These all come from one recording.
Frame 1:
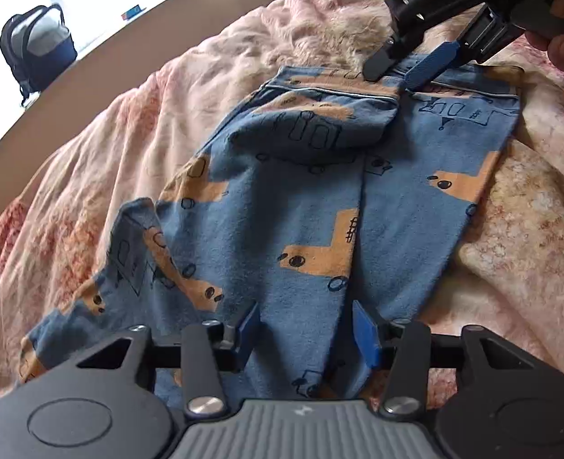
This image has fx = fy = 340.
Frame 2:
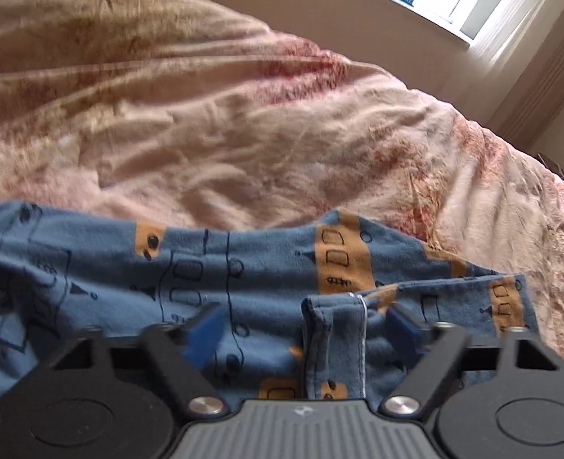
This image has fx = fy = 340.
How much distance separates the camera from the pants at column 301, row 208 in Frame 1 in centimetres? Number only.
20.6
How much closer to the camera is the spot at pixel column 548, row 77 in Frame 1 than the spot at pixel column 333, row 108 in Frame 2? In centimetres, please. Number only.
11.2
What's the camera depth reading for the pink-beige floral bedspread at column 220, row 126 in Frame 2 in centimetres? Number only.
25.0
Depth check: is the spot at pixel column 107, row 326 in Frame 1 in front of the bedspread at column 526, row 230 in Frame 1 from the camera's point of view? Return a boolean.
False
